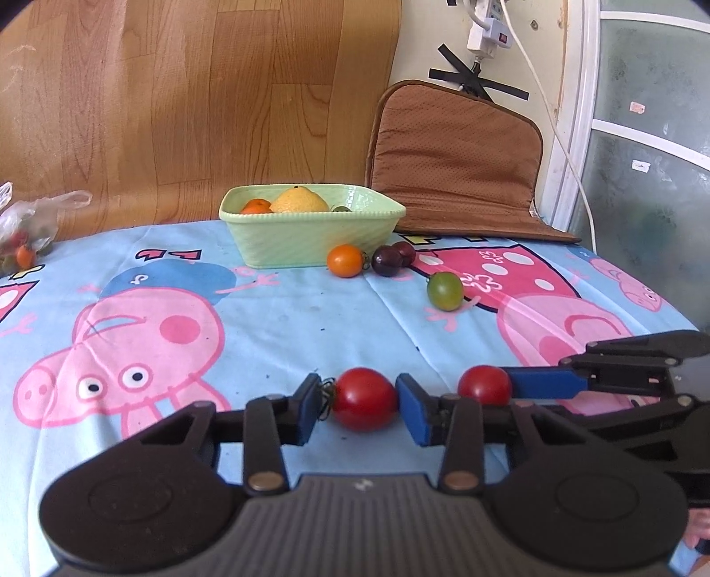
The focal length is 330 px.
Q: Placing cropped thumbnails of the large yellow fruit at column 299, row 199 and the green tomato at column 444, row 289 side by side in their original left-to-right order, which would be at the right end, the large yellow fruit at column 299, row 199 or the green tomato at column 444, row 289?
Options: the large yellow fruit | the green tomato
A: the green tomato
Q: Reading this image like a line of English text, which would you reach first, the green tomato at column 444, row 289 or the large yellow fruit at column 299, row 199?
Options: the green tomato | the large yellow fruit
A: the large yellow fruit
